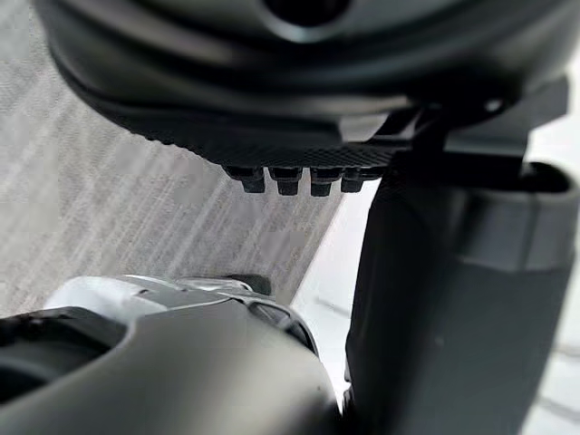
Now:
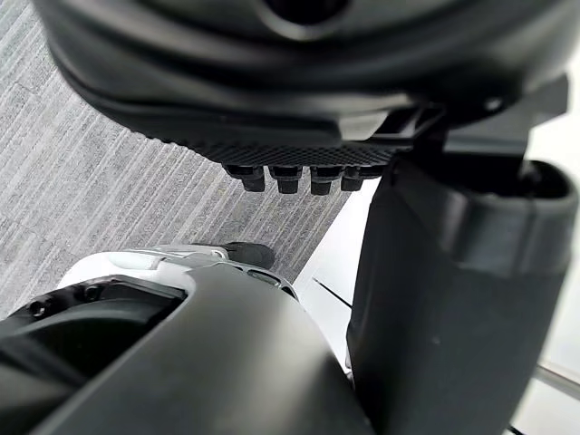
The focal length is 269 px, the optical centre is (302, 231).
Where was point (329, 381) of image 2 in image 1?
on the gripper
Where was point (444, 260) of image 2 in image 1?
on the gripper
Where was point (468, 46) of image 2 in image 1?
on the gripper
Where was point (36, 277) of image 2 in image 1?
hidden
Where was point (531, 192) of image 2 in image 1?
on the gripper
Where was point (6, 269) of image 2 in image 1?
out of view
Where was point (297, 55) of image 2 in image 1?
on the gripper
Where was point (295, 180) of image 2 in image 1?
on the gripper
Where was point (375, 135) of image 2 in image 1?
on the gripper
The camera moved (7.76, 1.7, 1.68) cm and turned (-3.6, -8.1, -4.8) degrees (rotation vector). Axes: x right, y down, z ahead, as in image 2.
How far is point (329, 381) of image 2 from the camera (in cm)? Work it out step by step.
Same point in image 1: it moves with the camera, so can't triangulate
Depth ≈ 6.1 cm
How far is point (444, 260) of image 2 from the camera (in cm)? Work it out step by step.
Same point in image 1: it moves with the camera, so can't triangulate
Depth ≈ 4.3 cm
